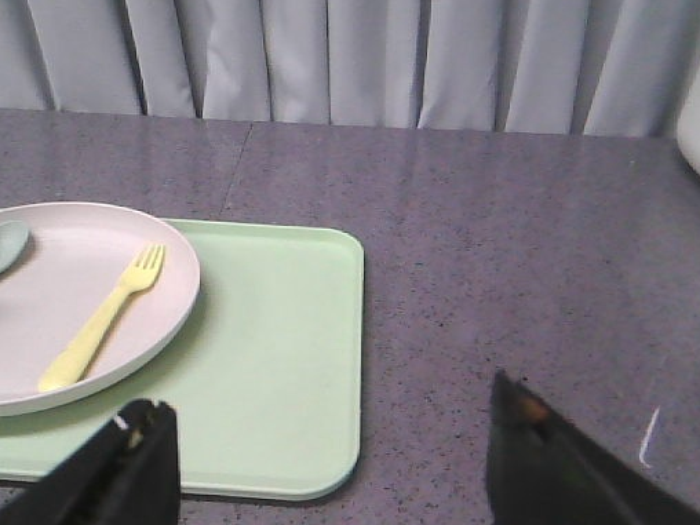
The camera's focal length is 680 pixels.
sensor-to-point at (x=328, y=313) distance: 49 cm
camera proximity the point at (x=189, y=458) vs the point at (x=3, y=251): the point at (x=189, y=458)
the point at (x=404, y=323) z distance from camera: 49 cm
camera-to-point at (x=310, y=354) distance: 45 cm
